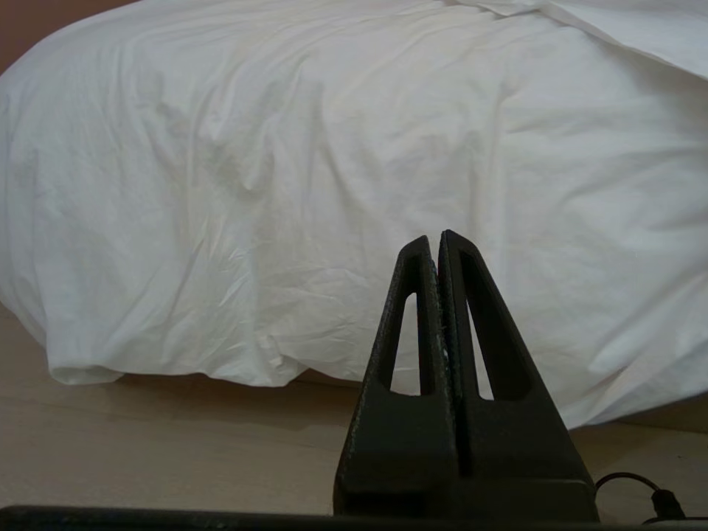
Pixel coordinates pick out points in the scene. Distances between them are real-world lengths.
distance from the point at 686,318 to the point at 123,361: 0.647 m
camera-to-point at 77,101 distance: 0.628 m
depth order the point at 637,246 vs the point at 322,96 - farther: The point at 322,96
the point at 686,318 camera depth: 0.388 m
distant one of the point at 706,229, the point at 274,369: The point at 274,369
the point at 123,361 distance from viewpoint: 0.645 m
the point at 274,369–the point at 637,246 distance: 0.435 m
